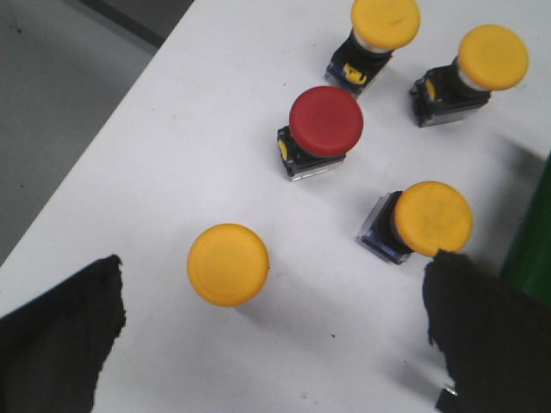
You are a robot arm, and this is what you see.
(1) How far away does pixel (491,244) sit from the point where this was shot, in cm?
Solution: 28.3 centimetres.
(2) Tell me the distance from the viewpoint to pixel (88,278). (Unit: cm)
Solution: 8.7 centimetres.
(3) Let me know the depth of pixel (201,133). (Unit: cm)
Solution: 28.3 centimetres.
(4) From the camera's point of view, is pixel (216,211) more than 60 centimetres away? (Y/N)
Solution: N.
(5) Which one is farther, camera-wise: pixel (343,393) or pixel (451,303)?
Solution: Pixel (343,393).
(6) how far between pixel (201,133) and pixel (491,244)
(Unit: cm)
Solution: 20.7 centimetres.
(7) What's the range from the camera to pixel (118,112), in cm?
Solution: 28.3 centimetres.
